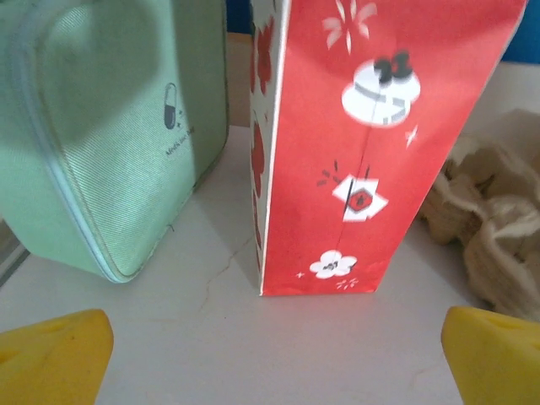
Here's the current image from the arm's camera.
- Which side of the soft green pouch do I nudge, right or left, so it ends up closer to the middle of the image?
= left
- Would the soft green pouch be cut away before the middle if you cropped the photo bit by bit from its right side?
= no
